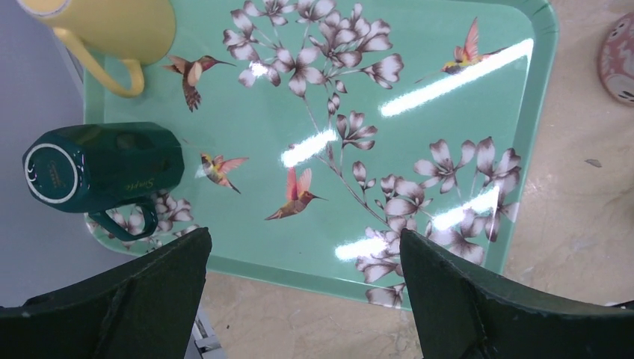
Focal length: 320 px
If I poke the yellow mug seen at x=113, y=25 on its right side, will it slide toward the centre of the photo? no
If the photo were rotated 180 degrees, which side would the yellow mug seen at x=113, y=25 end up on, left or right? right
